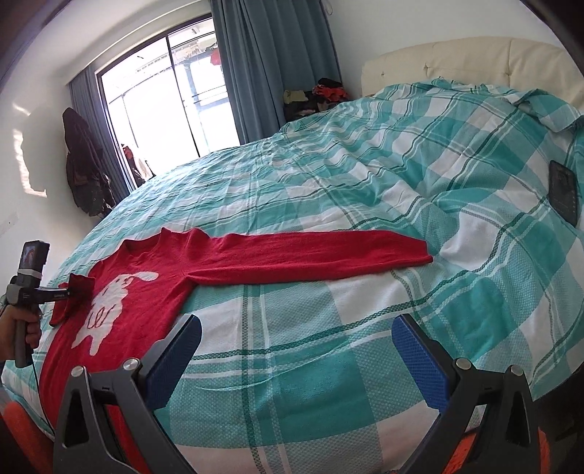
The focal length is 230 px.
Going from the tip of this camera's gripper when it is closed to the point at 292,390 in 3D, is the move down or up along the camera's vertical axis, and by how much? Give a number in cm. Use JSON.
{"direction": "down", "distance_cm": 7.4}

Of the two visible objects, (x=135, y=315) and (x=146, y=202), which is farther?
(x=146, y=202)

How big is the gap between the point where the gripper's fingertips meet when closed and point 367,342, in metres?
0.086

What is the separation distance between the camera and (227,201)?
0.563 m

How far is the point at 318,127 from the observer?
4.067ft

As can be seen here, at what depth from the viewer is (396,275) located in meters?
0.236

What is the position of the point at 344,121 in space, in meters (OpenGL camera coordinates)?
(0.236, 0.626, -0.933)

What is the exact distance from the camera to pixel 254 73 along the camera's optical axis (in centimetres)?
165.8

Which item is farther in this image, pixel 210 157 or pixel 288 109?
pixel 288 109

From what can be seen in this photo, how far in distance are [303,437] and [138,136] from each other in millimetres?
3785

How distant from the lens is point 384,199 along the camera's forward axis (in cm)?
39.1

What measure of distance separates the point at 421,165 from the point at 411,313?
1.190 ft

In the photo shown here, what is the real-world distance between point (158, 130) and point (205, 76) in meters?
1.079

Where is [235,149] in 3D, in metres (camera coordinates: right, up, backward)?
(-0.394, 0.677, -1.350)

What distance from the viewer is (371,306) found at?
0.681 feet

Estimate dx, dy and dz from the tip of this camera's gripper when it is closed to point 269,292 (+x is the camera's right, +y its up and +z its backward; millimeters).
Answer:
(-31, -11, -130)

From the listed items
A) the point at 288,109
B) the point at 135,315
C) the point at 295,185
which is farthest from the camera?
the point at 288,109

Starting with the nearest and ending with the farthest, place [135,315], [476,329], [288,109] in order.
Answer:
[476,329] → [135,315] → [288,109]

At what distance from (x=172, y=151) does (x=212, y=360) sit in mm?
3201

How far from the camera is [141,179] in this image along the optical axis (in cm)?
249.8

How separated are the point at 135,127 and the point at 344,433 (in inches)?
156.89

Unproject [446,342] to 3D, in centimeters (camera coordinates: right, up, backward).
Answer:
(13.6, -8.1, -15.7)

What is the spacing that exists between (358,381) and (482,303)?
0.141 m

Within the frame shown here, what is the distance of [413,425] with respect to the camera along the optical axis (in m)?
0.110

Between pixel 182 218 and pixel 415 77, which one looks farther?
pixel 415 77

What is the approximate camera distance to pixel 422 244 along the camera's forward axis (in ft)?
0.886

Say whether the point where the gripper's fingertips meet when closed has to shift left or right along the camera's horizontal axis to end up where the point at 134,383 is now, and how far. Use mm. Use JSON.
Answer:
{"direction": "left", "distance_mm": 54}
